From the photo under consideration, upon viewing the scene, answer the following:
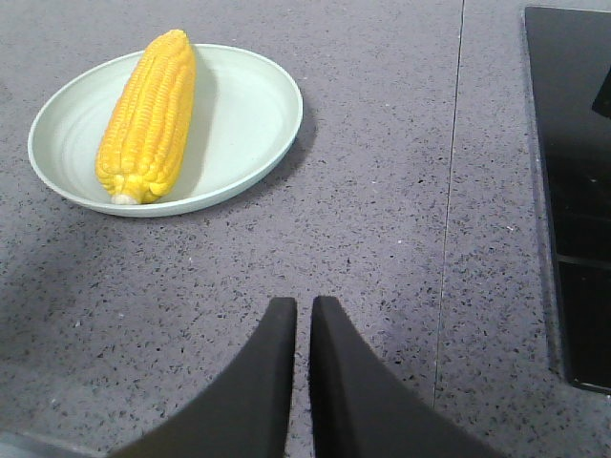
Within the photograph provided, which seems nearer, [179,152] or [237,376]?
[237,376]

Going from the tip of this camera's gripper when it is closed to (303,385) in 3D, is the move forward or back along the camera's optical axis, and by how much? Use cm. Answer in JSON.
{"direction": "forward", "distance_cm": 10.8}

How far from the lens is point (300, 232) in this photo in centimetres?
29.9

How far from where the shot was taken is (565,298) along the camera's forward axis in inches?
9.97

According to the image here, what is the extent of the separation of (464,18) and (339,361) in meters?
0.48

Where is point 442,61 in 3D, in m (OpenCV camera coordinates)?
(0.123, -0.138, 0.428)

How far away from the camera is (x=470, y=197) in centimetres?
31.1

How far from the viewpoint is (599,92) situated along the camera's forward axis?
0.38 metres

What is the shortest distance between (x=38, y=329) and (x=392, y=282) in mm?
199

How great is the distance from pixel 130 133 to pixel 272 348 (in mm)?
244

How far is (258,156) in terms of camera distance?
0.34m

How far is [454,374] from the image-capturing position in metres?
0.23

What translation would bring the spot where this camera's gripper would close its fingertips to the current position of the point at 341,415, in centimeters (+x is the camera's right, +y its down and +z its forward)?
(0.5, -0.1, -5.2)

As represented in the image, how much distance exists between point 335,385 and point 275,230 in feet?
0.74

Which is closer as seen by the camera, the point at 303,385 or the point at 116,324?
the point at 303,385

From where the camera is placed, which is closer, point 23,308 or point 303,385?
point 303,385

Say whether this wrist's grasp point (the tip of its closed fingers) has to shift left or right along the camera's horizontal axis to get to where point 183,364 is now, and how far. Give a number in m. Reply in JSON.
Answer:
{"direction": "left", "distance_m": 0.063}

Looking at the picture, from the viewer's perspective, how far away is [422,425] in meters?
0.07

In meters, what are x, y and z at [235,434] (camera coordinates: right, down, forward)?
(-0.009, 0.029, 0.061)

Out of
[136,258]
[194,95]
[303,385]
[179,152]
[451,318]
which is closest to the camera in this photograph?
[303,385]

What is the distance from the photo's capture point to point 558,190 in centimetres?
30.6

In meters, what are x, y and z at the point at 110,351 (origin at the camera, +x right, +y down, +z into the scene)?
(-0.104, 0.073, 0.251)

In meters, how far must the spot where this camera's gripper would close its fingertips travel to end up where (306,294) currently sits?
0.15

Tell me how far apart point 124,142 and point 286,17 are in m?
0.29

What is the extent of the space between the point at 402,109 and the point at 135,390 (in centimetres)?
28.0

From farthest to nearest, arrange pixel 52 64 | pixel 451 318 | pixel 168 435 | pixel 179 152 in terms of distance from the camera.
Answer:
pixel 52 64
pixel 179 152
pixel 451 318
pixel 168 435

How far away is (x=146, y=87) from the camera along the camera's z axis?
32.3 centimetres
